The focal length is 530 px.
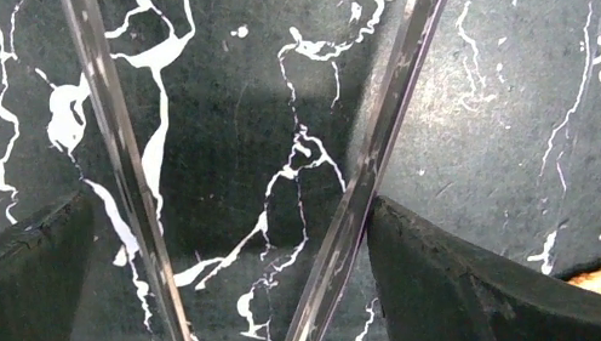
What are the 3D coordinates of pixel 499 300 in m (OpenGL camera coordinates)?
(0.029, -0.019, -0.082)

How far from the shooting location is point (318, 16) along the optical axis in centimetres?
14.5

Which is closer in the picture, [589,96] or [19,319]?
[19,319]

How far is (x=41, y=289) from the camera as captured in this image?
0.106 meters

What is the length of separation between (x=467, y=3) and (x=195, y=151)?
88 mm

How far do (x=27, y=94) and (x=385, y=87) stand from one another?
104 mm

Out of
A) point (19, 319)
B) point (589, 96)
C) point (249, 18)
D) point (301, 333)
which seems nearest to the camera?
point (19, 319)

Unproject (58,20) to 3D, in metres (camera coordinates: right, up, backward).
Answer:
(-0.067, 0.042, -0.136)

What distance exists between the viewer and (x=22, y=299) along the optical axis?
9.7 centimetres

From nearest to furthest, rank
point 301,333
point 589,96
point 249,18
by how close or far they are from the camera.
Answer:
1. point 249,18
2. point 589,96
3. point 301,333

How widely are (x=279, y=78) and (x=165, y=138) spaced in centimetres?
3.8

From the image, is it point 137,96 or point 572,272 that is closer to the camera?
point 137,96

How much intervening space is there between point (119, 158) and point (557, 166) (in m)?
0.135

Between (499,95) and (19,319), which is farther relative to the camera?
(499,95)

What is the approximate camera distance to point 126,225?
0.536 feet

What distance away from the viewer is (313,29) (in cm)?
14.6

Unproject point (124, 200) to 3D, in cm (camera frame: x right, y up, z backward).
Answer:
(-5.5, -1.0, -16.0)

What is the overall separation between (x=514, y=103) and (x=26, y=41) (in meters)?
0.143

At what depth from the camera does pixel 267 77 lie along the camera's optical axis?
15.0cm

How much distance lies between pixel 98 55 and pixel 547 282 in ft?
0.394

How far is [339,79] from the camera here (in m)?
0.153

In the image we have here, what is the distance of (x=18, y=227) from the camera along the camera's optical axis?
0.110 m

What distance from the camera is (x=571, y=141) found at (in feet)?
0.556
